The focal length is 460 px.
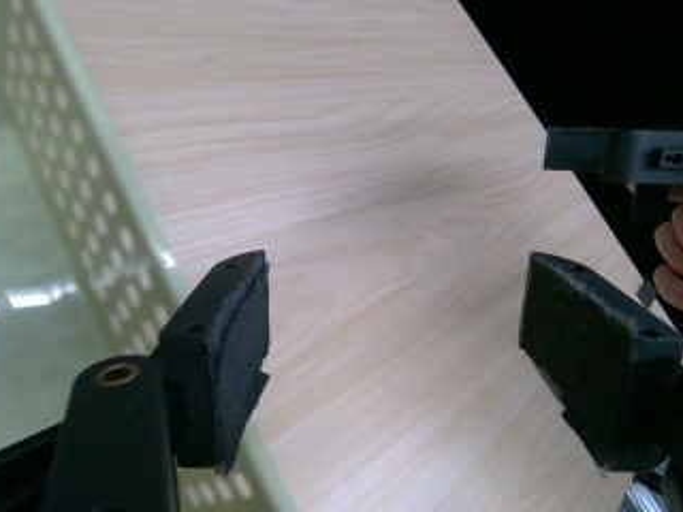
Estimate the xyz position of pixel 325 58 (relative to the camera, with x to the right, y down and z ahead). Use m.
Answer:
(-0.013, -0.162, 0.381)

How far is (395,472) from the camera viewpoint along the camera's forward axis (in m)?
0.26

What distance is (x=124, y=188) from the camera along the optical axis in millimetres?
154

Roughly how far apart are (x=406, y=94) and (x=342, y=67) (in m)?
0.07

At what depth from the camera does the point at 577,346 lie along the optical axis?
0.262 feet

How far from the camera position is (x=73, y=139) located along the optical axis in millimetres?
174

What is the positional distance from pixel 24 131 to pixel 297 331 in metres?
0.16

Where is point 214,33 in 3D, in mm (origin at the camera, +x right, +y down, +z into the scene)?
(-88, -156, 325)

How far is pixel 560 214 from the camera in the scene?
48.7 centimetres

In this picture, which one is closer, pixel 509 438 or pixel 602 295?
pixel 602 295

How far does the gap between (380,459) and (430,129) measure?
29.0 centimetres

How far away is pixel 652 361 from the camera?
0.07 metres

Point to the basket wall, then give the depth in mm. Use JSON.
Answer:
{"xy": [86, 214], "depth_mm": 184}

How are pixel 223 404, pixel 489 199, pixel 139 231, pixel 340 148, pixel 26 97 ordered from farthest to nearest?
pixel 489 199 > pixel 340 148 > pixel 26 97 > pixel 139 231 > pixel 223 404

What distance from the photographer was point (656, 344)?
0.213ft

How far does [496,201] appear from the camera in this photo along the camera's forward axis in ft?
1.41

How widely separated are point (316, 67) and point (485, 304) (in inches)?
9.07

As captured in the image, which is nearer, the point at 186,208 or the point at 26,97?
the point at 26,97
